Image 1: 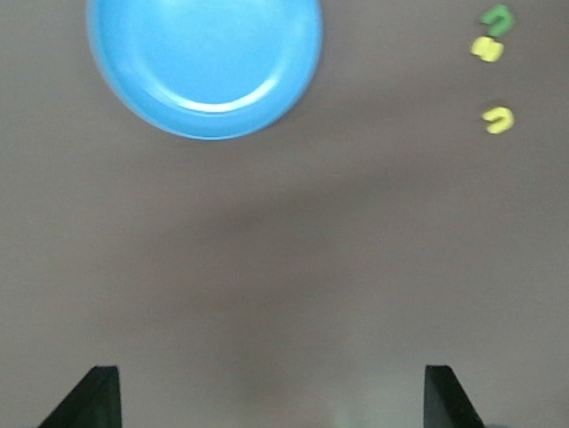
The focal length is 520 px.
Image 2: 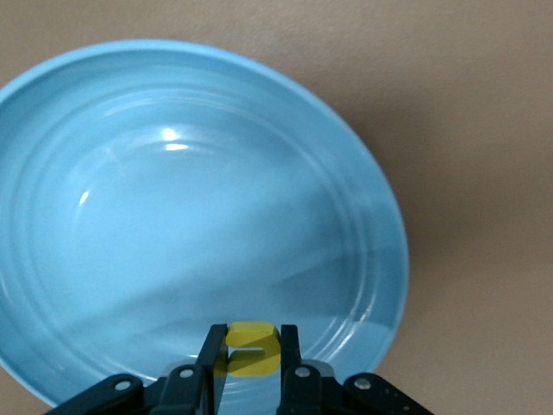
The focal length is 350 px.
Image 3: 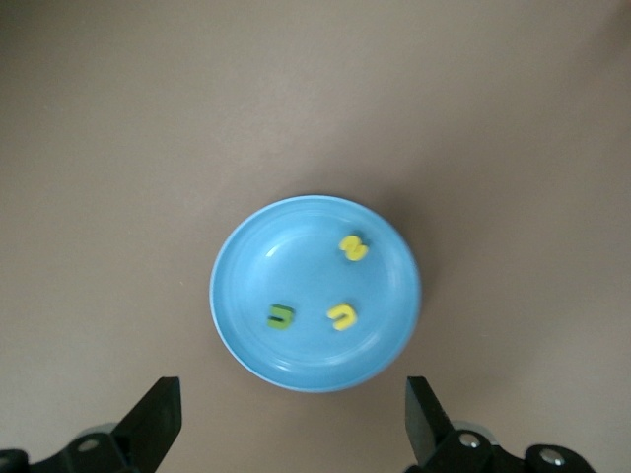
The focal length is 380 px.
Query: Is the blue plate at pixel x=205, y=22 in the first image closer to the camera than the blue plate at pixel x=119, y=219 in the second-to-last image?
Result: No.
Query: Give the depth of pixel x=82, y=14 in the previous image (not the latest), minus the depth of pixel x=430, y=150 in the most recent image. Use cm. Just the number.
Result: -22.3
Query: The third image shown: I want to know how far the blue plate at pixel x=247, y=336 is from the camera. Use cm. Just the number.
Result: 38.3
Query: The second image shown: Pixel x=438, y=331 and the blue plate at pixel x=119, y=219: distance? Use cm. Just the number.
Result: 17.3
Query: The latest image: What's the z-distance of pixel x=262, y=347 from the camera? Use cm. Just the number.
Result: 38.6
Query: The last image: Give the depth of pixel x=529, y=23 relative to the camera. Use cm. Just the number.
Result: 34.1
